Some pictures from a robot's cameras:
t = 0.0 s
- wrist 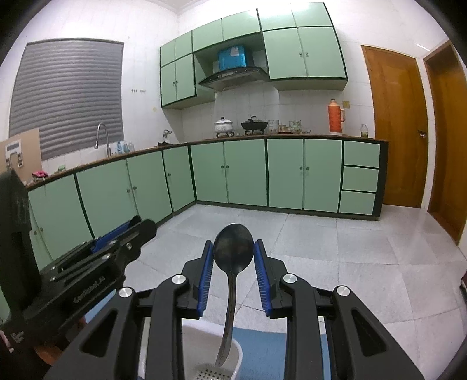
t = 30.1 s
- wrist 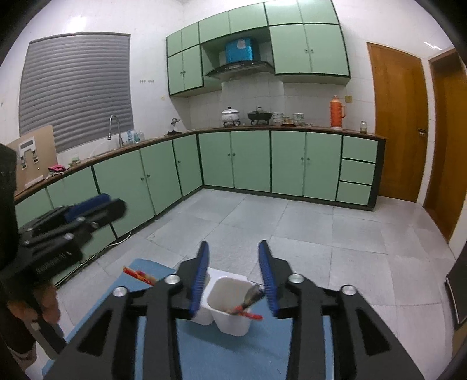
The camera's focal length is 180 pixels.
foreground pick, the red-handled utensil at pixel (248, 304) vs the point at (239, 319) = red-handled utensil at pixel (248, 304)
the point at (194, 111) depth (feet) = 8.5
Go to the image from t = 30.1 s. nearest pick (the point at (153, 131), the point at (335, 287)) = point at (335, 287)
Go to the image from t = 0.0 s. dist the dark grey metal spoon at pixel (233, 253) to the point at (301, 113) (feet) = 7.1
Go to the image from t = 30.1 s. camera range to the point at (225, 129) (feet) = 6.3
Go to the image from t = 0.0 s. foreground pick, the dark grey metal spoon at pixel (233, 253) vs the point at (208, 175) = dark grey metal spoon at pixel (233, 253)
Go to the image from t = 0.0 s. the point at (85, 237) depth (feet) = 3.3
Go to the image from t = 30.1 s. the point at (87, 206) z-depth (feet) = 0.5
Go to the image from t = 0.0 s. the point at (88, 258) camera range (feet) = 0.3
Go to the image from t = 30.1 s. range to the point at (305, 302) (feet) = 0.2
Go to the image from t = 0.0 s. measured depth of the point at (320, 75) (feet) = 4.0
